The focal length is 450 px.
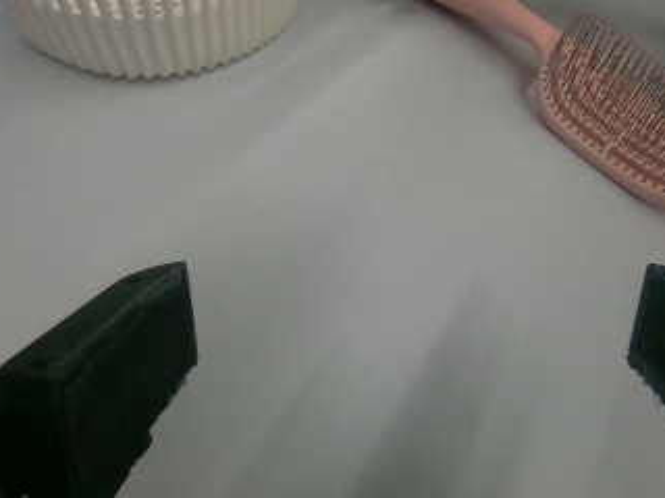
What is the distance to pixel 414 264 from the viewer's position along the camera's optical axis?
6.68 inches

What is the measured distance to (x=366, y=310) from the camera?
15.7cm

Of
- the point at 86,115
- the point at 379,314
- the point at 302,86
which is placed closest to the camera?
the point at 379,314

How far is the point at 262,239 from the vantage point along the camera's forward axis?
0.564 feet

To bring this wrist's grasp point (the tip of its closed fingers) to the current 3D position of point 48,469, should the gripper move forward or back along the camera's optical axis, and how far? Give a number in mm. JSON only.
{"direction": "back", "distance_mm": 54}

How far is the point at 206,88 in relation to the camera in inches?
8.68

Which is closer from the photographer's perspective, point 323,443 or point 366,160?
point 323,443

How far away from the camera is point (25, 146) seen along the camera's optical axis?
0.190 meters

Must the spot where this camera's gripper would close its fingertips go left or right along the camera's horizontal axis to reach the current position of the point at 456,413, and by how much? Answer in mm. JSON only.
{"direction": "right", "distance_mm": 19}

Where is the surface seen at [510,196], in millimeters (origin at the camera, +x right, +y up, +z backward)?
(79, 24, -195)

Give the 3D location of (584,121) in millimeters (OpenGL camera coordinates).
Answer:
(125, 63, -211)

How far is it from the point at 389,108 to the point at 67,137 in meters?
0.142

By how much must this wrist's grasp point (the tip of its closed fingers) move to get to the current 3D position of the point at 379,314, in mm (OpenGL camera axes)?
(-3, -15, -44)

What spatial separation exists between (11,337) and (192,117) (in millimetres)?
112

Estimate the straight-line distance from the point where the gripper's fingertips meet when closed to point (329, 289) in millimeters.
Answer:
53

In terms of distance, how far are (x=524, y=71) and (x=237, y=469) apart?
0.825 ft

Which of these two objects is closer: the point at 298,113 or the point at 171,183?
the point at 171,183

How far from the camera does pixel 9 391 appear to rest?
5.7cm

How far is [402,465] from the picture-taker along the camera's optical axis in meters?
0.128

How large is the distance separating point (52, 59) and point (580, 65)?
0.265 metres

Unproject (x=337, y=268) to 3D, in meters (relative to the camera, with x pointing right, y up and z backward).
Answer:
(0.002, -0.007, -0.166)

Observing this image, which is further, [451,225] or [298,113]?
[298,113]

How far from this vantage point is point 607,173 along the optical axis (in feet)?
0.680

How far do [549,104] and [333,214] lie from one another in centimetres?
13.0

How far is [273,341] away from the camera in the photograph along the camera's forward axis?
148 mm

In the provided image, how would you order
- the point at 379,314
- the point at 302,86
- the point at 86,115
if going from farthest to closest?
the point at 302,86 → the point at 86,115 → the point at 379,314
